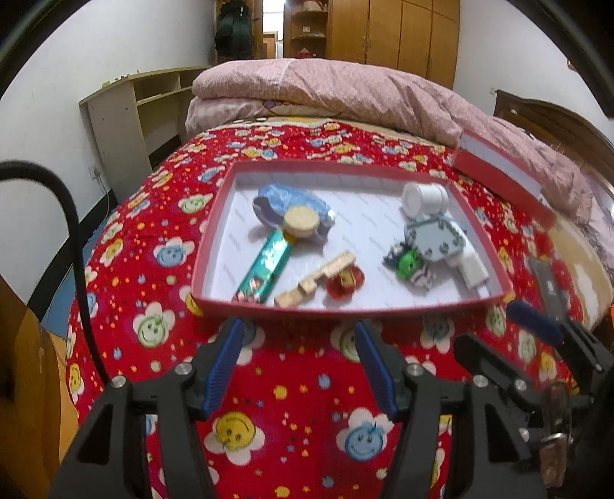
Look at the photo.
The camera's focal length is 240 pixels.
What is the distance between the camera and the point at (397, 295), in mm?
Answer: 185 mm
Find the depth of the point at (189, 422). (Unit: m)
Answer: 0.051 m
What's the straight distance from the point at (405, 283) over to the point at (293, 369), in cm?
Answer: 12.0 cm
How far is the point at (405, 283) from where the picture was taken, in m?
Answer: 0.192 m
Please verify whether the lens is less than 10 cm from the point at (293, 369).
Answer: no
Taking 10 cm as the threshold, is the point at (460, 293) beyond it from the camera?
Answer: yes
